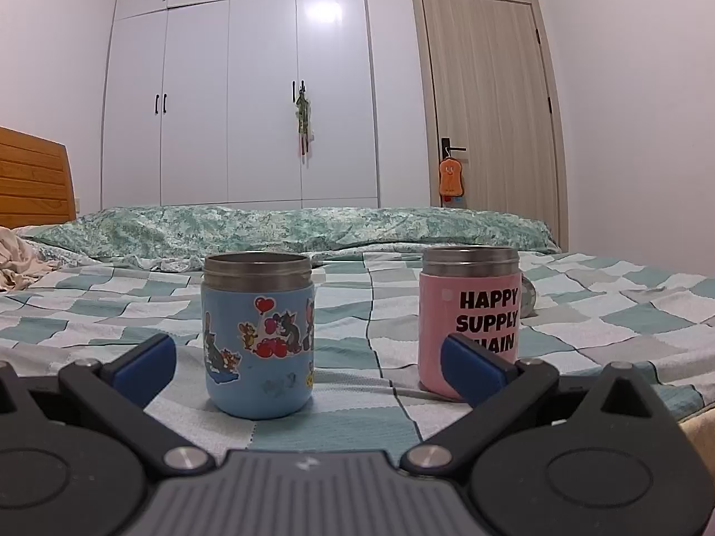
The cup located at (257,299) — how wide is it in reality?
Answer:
7.7 cm.
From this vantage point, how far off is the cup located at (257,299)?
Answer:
26.4 cm.
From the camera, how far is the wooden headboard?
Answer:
156.4 cm.
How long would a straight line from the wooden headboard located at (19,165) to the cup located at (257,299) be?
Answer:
187.8 cm.
